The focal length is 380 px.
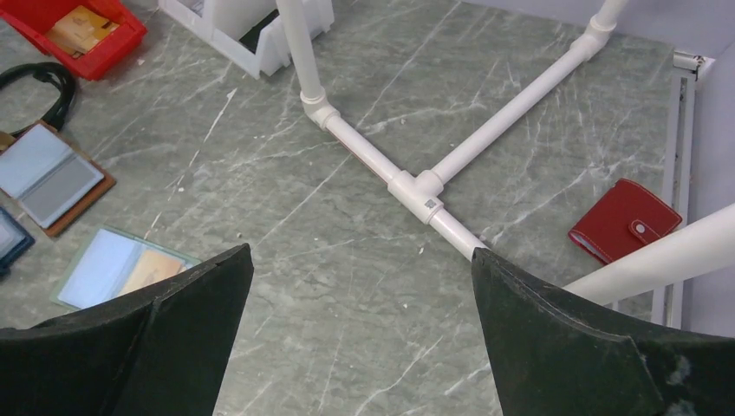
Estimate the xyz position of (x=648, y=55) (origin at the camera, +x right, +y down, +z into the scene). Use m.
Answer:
(0.404, -0.223, 0.548)

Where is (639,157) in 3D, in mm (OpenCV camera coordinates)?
(344, -64, 484)

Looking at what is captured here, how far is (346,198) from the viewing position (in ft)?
1.59

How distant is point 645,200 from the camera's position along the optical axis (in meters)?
0.43

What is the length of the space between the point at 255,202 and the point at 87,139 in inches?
11.33

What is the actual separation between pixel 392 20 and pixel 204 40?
11.55 inches

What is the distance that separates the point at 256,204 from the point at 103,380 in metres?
0.43

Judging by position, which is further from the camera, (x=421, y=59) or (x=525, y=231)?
(x=421, y=59)

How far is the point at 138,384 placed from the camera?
7.8 centimetres

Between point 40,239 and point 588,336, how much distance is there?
0.64m

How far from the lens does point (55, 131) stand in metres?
0.53

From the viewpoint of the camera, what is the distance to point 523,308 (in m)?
0.10

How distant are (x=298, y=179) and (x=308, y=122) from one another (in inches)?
3.57

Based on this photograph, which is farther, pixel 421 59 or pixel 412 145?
pixel 421 59

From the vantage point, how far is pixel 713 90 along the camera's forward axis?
1.717ft

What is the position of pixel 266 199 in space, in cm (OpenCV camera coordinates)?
(-14.1, -0.8, 49.1)

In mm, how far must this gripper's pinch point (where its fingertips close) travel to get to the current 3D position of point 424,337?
300

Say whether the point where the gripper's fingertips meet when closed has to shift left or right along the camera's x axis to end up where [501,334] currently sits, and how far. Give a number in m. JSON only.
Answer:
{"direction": "right", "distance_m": 0.044}

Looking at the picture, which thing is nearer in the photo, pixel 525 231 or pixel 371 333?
pixel 371 333

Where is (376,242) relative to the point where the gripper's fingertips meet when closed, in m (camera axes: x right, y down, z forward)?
(0.009, 0.025, 0.311)

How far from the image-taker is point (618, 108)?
514 mm

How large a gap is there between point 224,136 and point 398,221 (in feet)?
0.91

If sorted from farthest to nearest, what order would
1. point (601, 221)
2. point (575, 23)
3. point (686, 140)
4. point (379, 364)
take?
point (575, 23) → point (686, 140) → point (601, 221) → point (379, 364)

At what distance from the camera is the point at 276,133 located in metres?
0.53

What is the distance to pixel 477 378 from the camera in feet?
1.30

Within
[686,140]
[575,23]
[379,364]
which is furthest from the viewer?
[575,23]

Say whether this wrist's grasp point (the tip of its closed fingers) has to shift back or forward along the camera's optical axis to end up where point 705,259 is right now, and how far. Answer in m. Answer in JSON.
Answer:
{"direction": "forward", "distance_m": 0.041}
